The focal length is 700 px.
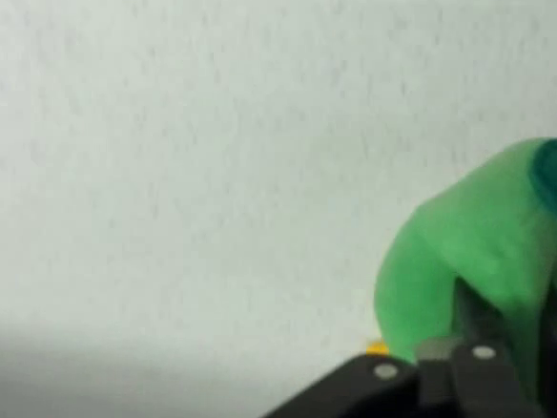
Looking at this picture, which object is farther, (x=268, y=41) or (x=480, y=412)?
(x=268, y=41)

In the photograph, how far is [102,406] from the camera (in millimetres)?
564

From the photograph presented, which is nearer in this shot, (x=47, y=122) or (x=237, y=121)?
(x=237, y=121)

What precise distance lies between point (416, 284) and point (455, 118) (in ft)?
0.632

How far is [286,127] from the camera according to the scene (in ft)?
1.220

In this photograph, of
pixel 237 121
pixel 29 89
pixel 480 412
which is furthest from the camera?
pixel 29 89

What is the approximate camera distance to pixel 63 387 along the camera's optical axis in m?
0.566

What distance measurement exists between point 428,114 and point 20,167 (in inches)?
9.91

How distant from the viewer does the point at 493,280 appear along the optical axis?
0.471ft

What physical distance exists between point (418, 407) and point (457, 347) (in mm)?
15

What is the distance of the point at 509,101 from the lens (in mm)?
324

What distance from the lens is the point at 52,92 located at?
40.6 cm

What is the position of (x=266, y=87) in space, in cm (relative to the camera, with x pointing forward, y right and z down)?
(36.3, -0.5, -6.2)

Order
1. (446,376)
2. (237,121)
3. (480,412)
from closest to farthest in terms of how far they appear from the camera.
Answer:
(480,412), (446,376), (237,121)

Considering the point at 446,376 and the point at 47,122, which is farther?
the point at 47,122

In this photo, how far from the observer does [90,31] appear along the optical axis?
1.235 ft

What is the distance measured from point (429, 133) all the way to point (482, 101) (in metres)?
0.031

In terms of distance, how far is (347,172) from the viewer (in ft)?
1.232

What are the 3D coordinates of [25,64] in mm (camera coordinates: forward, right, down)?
(400, -134, -77)

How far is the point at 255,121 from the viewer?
1.237ft

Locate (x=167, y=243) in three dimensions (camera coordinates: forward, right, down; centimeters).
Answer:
(44.6, -6.7, 2.2)

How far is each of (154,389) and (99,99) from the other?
9.29 inches

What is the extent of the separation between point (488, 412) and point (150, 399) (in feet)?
1.560
